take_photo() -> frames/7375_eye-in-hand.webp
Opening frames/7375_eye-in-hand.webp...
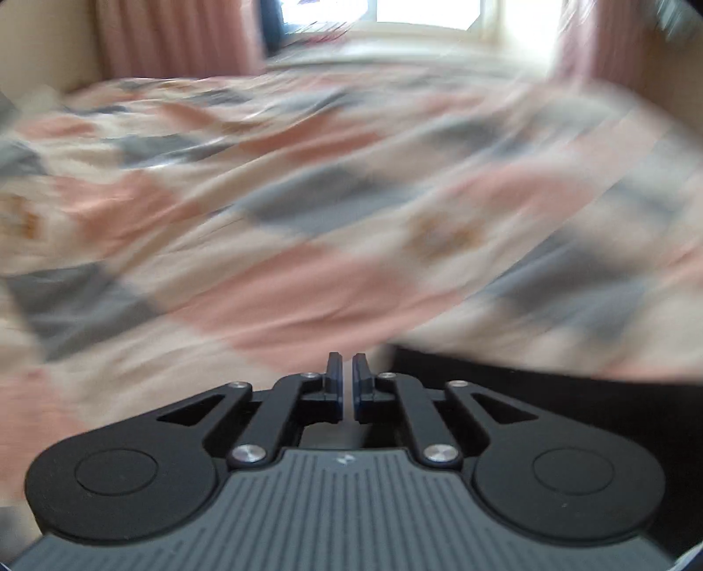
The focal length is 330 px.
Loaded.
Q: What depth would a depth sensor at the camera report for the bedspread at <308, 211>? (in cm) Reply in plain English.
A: Depth: 27.7cm.
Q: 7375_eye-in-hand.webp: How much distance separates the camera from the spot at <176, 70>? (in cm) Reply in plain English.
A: Its depth is about 108.4cm.
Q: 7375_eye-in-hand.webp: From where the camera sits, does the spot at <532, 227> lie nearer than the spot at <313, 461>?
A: no
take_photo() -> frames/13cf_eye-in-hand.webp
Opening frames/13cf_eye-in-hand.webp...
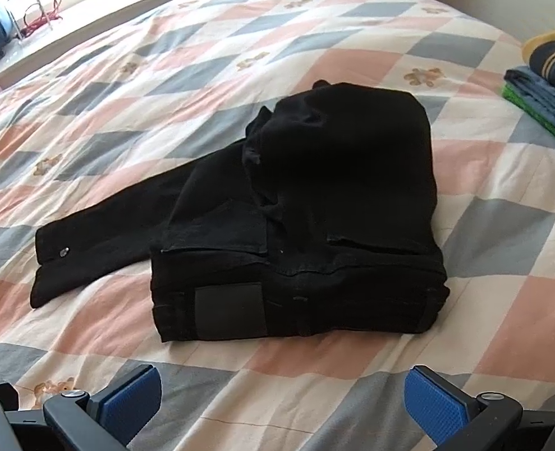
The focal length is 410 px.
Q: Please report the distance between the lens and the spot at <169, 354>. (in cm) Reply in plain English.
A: 43.4cm or so.
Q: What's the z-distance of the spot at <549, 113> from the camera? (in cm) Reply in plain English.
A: Looks like 55.8cm.
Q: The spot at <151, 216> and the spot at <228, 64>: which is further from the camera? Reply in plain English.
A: That would be the spot at <228, 64>.
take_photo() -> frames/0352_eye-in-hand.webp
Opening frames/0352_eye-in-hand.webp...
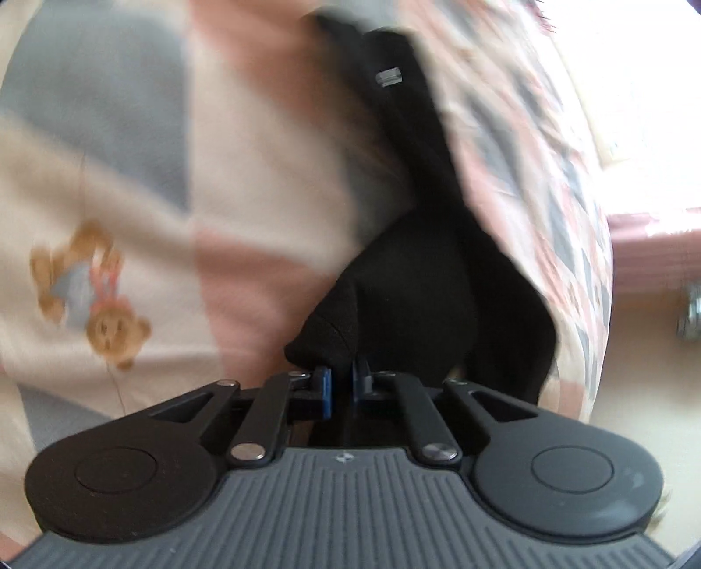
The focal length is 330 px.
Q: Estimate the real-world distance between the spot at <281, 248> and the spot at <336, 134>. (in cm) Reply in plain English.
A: ~9.2cm
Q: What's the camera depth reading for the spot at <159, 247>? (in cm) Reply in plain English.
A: Around 12.1cm.
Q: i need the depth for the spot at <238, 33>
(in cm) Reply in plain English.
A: About 15.9cm.
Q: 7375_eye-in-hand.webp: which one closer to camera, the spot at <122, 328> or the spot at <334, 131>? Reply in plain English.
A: It's the spot at <122, 328>.
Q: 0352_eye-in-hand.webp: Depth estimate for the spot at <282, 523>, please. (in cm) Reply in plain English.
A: I'd say 4.1cm.
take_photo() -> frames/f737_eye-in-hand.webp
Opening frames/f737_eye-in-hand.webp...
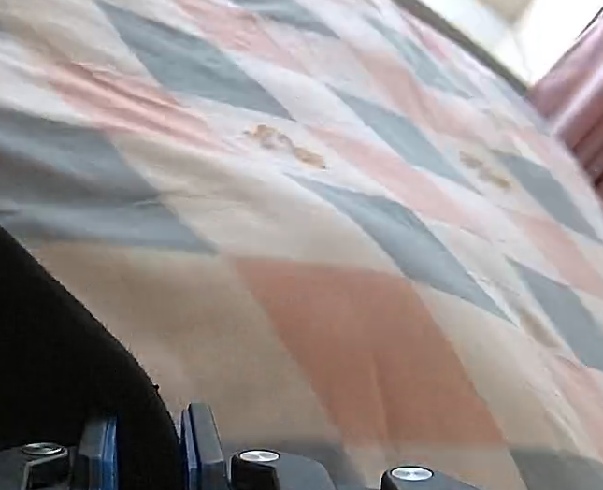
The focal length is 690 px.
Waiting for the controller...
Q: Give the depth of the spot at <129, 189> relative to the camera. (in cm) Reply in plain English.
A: Approximately 42.7cm.
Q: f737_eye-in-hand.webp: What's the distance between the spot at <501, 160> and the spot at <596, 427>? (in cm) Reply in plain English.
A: ~43.3cm
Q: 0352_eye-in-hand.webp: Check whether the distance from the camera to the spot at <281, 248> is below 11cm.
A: no
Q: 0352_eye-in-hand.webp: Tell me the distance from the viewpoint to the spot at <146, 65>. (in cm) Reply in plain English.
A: That's 11.5cm.
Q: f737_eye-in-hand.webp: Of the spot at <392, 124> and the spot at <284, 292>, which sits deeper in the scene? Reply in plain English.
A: The spot at <392, 124> is farther.
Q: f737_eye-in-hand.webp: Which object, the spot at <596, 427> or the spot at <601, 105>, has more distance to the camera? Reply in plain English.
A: The spot at <601, 105> is deeper.
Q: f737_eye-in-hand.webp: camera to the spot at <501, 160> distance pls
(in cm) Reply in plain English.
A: Approximately 88.5cm.
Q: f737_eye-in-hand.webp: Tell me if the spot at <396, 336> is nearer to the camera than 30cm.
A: no
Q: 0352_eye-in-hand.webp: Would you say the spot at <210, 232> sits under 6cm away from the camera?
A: no
